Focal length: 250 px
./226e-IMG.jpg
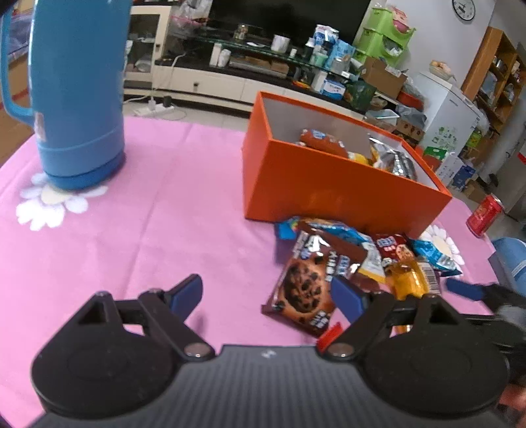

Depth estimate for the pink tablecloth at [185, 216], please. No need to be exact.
Approx. 259 mm.
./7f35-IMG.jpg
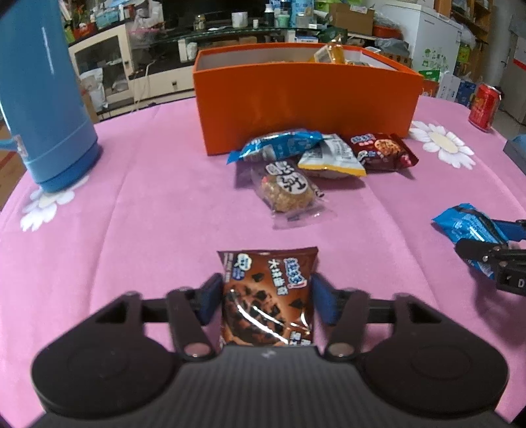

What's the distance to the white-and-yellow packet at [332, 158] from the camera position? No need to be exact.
Approx. 222 mm.
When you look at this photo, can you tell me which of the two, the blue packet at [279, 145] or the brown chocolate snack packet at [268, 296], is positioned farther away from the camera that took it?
The blue packet.
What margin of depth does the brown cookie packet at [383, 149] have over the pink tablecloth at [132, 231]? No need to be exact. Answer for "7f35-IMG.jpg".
Approx. 38 mm.
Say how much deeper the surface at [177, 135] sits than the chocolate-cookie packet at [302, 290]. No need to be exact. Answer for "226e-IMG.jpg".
Approx. 171 mm.
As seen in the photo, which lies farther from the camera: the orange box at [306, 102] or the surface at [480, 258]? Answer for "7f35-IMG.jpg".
The orange box at [306, 102].
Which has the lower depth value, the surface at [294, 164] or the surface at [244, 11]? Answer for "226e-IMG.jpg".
The surface at [294, 164].
